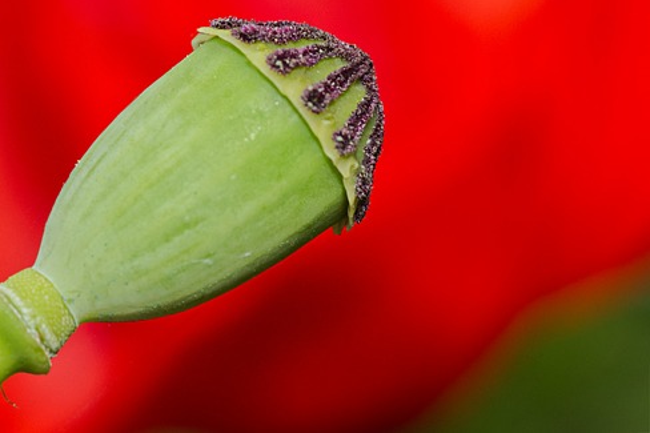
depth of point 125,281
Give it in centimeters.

8.6cm

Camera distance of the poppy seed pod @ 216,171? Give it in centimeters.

8.6cm

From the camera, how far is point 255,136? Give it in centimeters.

8.7cm

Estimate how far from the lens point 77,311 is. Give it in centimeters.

8.7cm

